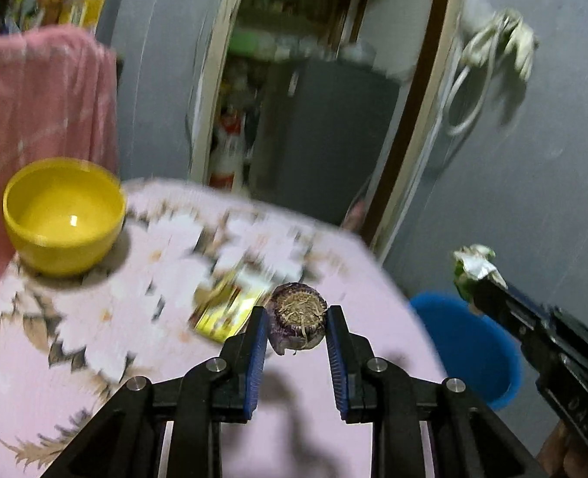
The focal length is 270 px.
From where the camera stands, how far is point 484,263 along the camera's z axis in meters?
0.119

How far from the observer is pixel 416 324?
28.9 cm

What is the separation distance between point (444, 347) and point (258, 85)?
154.9 cm

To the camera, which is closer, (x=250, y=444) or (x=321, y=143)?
(x=250, y=444)

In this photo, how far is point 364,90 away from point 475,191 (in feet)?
2.114

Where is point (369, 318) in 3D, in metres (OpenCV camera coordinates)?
(0.082, 0.085, 0.271)

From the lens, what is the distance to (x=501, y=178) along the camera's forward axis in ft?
2.080

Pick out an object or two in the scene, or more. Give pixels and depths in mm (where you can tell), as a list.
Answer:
- yellow wrapper [227,312]: 210 mm
- pink cloth [24,97]
- yellow bowl [63,214]
- blue bin [470,349]: 438 mm
- pink floral table [76,388]

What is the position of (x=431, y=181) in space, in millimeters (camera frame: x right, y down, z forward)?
(520, -219, 901)

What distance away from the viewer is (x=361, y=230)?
113.3 cm

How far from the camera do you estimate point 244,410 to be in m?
0.065

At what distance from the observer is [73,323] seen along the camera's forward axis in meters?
0.153

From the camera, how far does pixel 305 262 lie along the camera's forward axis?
307mm

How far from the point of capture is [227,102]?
1.415 meters

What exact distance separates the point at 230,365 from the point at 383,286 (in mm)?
285

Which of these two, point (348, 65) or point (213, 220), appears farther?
point (348, 65)

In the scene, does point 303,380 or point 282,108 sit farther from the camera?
point 282,108

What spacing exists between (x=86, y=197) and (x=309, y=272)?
28.1 cm
